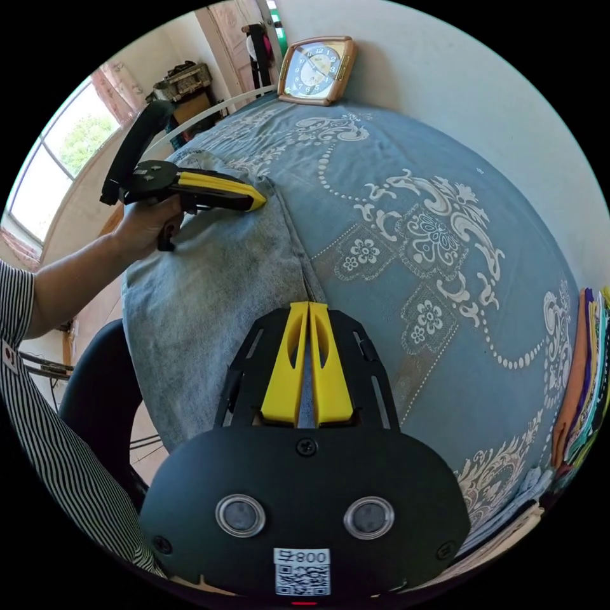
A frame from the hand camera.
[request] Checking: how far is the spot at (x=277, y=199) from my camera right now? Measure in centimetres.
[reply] 27.7
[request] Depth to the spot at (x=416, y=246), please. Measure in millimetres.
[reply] 226
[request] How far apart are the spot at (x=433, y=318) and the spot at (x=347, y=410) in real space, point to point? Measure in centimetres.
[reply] 20.3
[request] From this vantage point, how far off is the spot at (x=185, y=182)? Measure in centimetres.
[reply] 17.1
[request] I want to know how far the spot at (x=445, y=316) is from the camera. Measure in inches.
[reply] 7.7
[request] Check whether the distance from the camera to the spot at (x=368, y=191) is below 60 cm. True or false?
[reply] true
